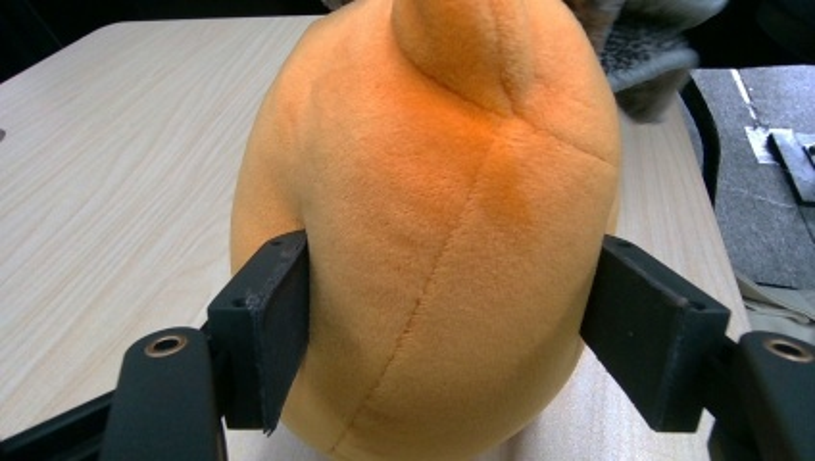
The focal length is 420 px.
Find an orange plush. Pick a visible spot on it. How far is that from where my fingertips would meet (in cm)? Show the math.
Where the fingertips would meet: pixel (443, 258), depth: about 11.4 cm
Orange plush: pixel (433, 148), depth: about 7.1 cm
Forward = object depth - fingertip depth = 7.1 - 11.4 = -4.3 cm
Right of the fingertips: about -0.5 cm
Down from the fingertips: about -2.1 cm
Straight-line distance = sqrt(forward^2 + right^2 + down^2) = sqrt((-4.3)^2 + (-0.5)^2 + (-2.1)^2) = 4.8 cm
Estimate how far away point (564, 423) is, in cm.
14.3
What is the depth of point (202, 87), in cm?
35.1
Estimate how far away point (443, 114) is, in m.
0.071
